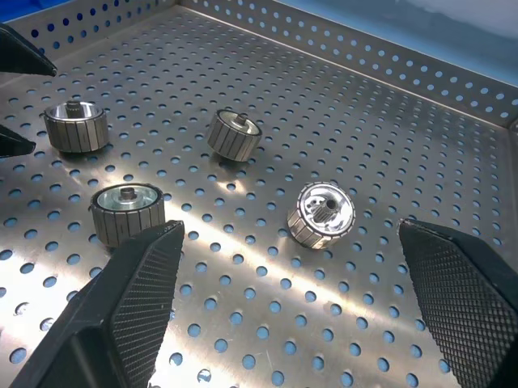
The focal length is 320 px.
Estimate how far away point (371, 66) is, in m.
0.365
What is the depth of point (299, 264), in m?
0.201
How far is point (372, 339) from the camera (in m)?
0.176
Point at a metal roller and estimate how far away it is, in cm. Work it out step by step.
Location: (125, 209)
Opposite edges: (94, 221), (163, 204)
Span in the image = √((163 - 94)² + (221 - 204)²) = 71 px
Physical span ≈ 3.7 cm
Depth = focal length · physical span / span in the image = 320 · 3.7 / 71 = 16.7 cm
